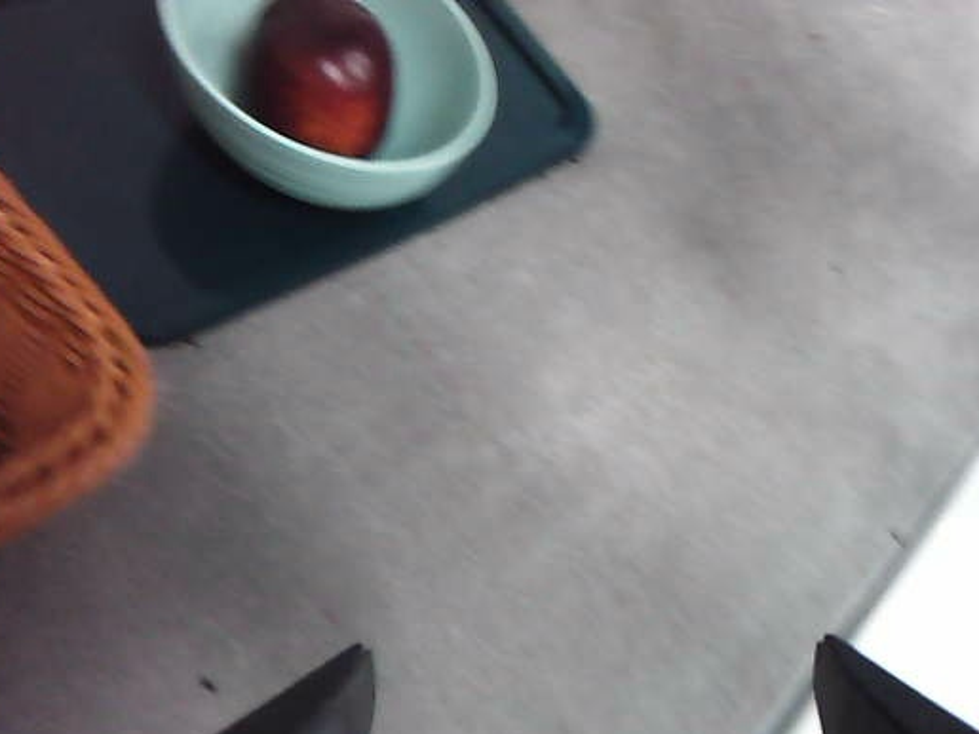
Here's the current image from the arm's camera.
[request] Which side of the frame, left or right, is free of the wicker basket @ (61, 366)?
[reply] Right.
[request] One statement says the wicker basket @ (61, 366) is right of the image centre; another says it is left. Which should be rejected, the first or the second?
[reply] The first.
